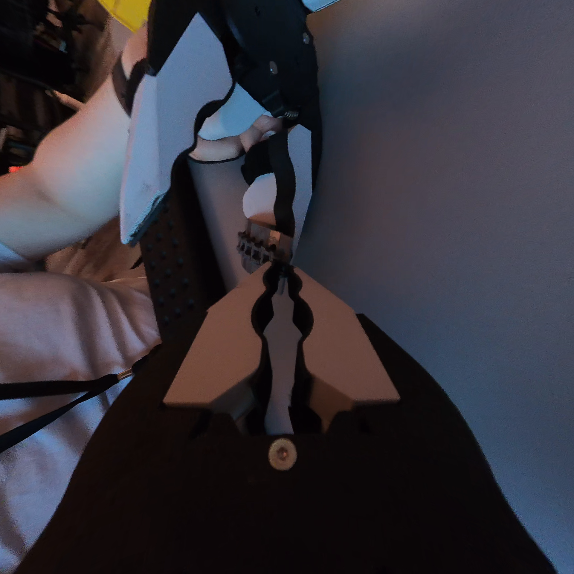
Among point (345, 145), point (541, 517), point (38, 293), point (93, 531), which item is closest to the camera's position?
point (93, 531)

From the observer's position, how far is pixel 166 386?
0.068 metres

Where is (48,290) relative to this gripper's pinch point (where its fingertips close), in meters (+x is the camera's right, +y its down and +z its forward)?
(-0.275, 0.017, 0.126)

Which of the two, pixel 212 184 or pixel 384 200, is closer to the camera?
pixel 384 200

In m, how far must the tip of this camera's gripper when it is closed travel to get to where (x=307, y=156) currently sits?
0.075

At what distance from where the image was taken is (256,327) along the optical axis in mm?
89

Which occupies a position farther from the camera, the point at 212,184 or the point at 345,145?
the point at 212,184

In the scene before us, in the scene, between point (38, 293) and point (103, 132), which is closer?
point (103, 132)

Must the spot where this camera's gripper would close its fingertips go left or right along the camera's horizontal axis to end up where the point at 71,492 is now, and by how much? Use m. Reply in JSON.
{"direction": "left", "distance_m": 0.042}

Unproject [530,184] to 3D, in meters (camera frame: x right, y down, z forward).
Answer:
(0.114, -0.048, 0.113)

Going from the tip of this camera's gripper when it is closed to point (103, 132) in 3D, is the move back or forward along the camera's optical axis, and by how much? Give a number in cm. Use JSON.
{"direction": "forward", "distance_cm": 7.3}

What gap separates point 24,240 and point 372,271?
1.289ft

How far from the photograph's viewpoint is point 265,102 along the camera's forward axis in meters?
0.142

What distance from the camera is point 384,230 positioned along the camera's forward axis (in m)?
0.150

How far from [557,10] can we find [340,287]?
0.527 feet

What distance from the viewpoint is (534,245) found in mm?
112

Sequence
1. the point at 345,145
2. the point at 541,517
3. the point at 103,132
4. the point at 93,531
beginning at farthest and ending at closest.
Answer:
the point at 103,132
the point at 345,145
the point at 541,517
the point at 93,531

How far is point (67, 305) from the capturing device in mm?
276

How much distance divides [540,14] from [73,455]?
446 mm

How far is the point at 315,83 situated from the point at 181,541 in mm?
210

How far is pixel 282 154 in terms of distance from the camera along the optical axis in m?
0.149

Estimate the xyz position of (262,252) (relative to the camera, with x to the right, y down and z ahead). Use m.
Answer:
(-0.015, -0.022, 0.153)

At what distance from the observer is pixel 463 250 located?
127 mm

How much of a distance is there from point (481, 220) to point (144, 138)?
0.159m

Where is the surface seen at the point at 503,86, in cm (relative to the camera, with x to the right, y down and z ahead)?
(10.6, -9.8, 11.8)

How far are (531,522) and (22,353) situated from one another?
0.402 metres

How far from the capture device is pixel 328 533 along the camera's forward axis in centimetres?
4.0
